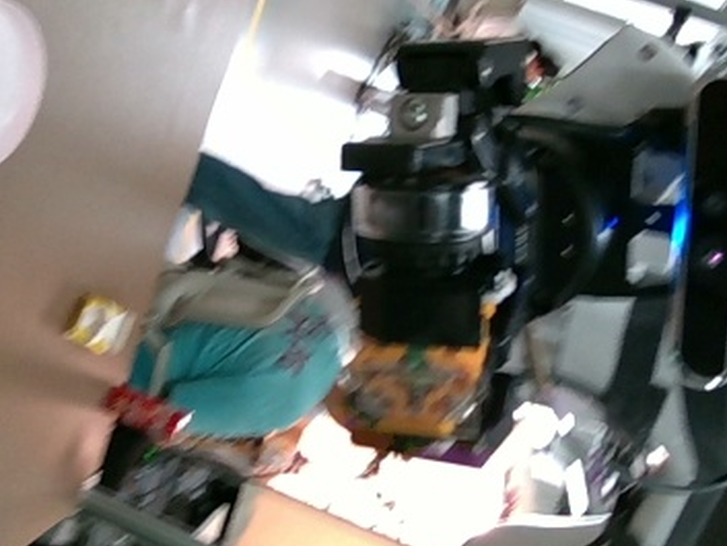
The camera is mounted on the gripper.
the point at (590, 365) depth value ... 337 mm.
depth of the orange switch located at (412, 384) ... 307 mm.
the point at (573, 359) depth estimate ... 338 mm.
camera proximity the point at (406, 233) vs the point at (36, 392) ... The point at (406, 233).
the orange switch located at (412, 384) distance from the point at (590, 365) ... 82 mm.
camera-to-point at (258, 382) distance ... 2084 mm.
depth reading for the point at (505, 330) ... 321 mm.
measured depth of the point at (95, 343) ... 1367 mm.
